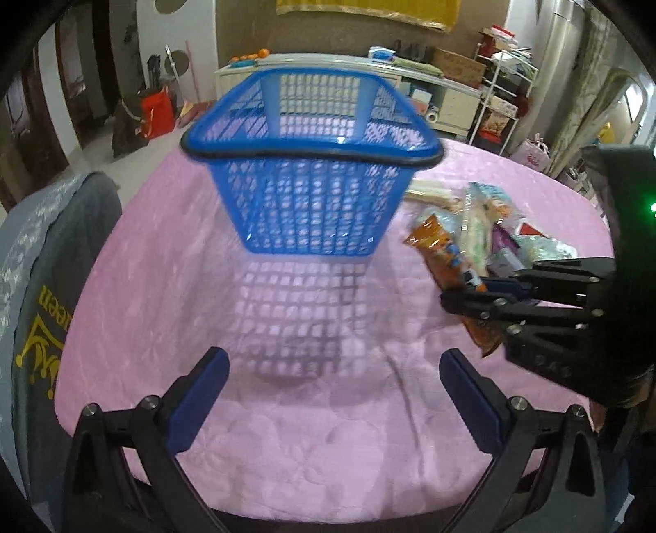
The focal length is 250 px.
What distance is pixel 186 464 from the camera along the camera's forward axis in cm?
11.6

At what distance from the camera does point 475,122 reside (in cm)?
122.3

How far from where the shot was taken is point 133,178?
0.93 m

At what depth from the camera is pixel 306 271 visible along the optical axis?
0.21 meters

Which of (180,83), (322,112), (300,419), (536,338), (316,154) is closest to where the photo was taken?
(536,338)

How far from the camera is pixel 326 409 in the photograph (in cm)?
15.4

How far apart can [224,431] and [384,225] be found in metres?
0.19

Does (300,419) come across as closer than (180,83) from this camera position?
Yes

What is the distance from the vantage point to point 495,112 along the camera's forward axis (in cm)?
109.4

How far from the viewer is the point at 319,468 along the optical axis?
13.0 centimetres

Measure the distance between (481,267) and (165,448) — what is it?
0.25 meters

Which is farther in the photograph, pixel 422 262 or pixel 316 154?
pixel 422 262

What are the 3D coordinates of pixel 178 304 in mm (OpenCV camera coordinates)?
(-129, 24, 183)

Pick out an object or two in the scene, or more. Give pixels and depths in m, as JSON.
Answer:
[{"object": "basket", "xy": [312, 197], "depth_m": 0.158}, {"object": "long white cabinet", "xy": [456, 110], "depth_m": 1.188}]

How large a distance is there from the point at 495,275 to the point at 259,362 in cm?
23.1

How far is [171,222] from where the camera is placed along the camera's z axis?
23.1 cm

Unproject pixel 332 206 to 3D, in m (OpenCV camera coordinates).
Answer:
(0.000, -0.047, 0.166)

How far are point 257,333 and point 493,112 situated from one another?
1782 mm
